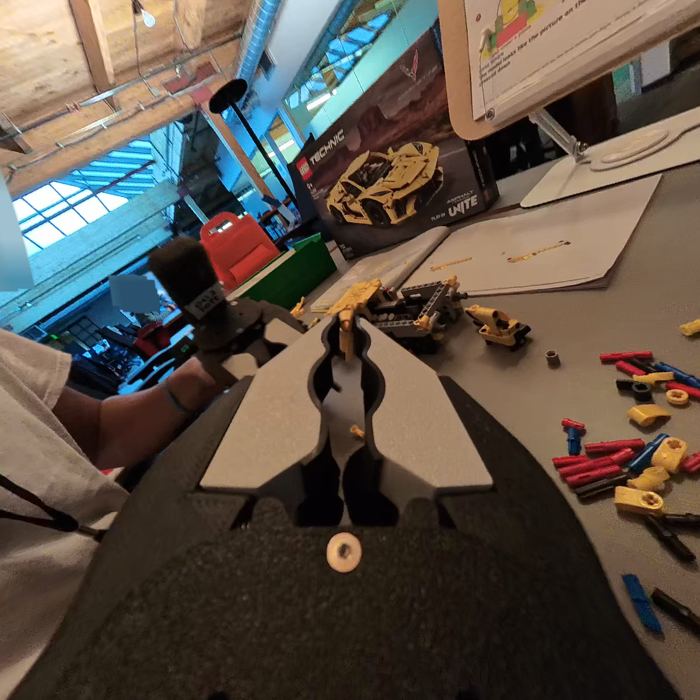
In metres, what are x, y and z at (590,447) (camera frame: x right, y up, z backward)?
(0.125, -0.051, -0.153)

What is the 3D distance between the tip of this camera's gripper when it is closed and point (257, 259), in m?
1.203

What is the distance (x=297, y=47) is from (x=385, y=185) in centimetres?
562.9

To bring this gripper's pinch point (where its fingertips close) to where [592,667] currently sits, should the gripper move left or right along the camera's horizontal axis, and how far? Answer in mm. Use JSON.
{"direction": "right", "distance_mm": 32}

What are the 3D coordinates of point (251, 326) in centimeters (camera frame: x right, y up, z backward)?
(-9.8, 2.3, -29.0)

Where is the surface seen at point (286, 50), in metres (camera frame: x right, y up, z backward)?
(-0.962, 4.530, -4.442)

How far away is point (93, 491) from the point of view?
301mm

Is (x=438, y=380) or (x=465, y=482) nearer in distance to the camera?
(x=465, y=482)

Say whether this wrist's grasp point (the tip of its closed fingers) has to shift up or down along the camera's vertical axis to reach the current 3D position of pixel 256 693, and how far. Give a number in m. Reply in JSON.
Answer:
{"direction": "down", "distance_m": 0.058}

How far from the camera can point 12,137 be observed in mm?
3385

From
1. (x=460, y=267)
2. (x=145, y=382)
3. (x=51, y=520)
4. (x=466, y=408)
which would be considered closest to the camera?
(x=466, y=408)

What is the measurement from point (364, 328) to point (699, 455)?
157mm

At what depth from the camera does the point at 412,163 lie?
52.8cm

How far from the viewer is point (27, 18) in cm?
276.1

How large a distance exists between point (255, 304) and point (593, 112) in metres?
2.549

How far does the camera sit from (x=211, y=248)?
3.690ft

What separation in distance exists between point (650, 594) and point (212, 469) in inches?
6.44

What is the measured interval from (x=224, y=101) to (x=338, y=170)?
287.7 centimetres

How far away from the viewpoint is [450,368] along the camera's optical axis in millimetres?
263

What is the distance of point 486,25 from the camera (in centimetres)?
35.6

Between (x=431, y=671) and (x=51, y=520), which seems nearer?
(x=431, y=671)

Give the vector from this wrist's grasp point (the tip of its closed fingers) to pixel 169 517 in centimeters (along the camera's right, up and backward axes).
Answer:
(-3.5, -4.8, 9.4)

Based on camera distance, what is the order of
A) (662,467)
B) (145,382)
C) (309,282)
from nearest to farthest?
(662,467), (309,282), (145,382)

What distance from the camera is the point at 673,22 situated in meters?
0.241

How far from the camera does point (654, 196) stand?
0.290 m

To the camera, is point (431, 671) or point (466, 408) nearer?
point (431, 671)

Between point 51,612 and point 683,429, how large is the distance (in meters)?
0.412
